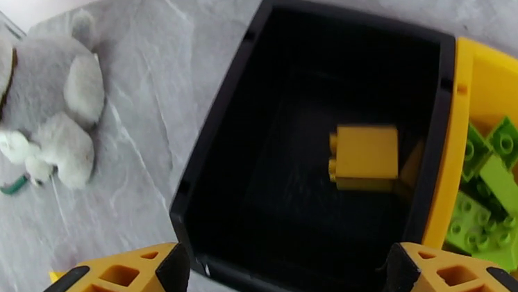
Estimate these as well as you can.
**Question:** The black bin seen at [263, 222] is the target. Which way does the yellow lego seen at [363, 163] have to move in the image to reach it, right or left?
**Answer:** left

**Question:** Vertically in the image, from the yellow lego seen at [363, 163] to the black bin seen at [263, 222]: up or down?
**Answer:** down

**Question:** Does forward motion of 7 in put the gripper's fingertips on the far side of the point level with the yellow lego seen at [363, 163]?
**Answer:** Yes.

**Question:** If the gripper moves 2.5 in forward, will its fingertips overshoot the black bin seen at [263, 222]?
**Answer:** No.

